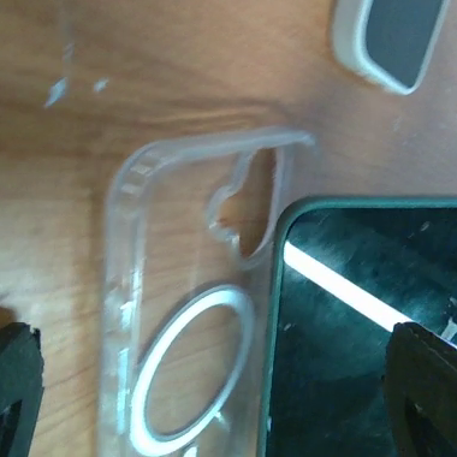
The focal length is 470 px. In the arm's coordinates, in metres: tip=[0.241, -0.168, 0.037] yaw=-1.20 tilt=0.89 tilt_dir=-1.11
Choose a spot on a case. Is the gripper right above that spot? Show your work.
Case: at (187, 289)
Where the gripper would land: (114, 296)
Gap right in the picture ≈ 0.025 m
Gap up in the picture ≈ -0.011 m
Picture right, in the arm's axes = (cos(yaw), sin(yaw)) = (cos(-1.20), sin(-1.20)) = (0.362, -0.932)
Picture up, in the arm's axes = (-sin(yaw), cos(yaw)) = (0.932, 0.362)
Move = gap right × picture right + gap up × picture up = 0.025 × (0.362, -0.932) + (-0.011) × (0.932, 0.362) = (-0.001, -0.027) m
Goal = tip + move = (0.241, -0.168) + (-0.001, -0.027) = (0.240, -0.195) m
Length of the move = √((-0.001)² + (-0.027)²) = 0.027 m
Lined up (within 0.02 m)? 0.027 ≥ 0.02, so no
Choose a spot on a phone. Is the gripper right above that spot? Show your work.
Phone: at (362, 265)
Where the gripper would land: (114, 296)
Gap right in the picture ≈ 0.057 m
Gap up in the picture ≈ -0.004 m
Picture right, in the arm's axes = (cos(yaw), sin(yaw)) = (cos(-1.20), sin(-1.20)) = (0.362, -0.932)
Picture up, in the arm's axes = (-sin(yaw), cos(yaw)) = (0.932, 0.362)
Move = gap right × picture right + gap up × picture up = 0.057 × (0.362, -0.932) + (-0.004) × (0.932, 0.362) = (0.017, -0.055) m
Goal = tip + move = (0.241, -0.168) + (0.017, -0.055) = (0.258, -0.223) m
Length of the move = √(0.017² + (-0.055)²) = 0.058 m
Lined up (within 0.02 m)? 0.058 ≥ 0.02, so no
